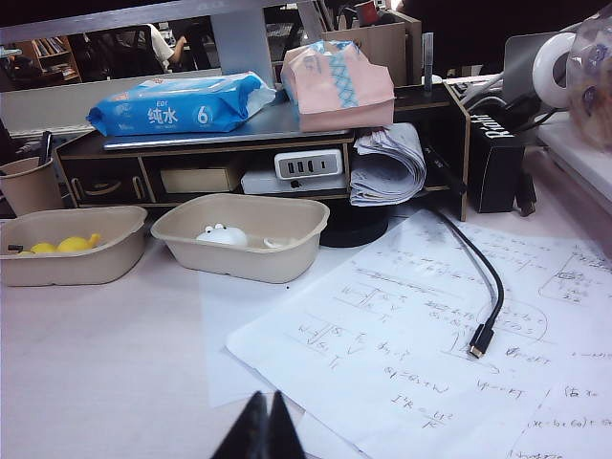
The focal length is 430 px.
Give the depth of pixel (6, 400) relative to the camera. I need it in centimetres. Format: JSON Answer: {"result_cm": 33.0}
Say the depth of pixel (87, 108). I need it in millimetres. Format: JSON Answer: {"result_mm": 766}
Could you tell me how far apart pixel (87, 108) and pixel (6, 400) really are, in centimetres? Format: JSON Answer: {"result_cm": 57.6}
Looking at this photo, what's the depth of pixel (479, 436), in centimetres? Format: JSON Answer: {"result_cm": 26.0}
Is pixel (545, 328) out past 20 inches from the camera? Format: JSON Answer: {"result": false}
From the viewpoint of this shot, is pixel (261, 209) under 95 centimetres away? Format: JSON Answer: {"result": true}
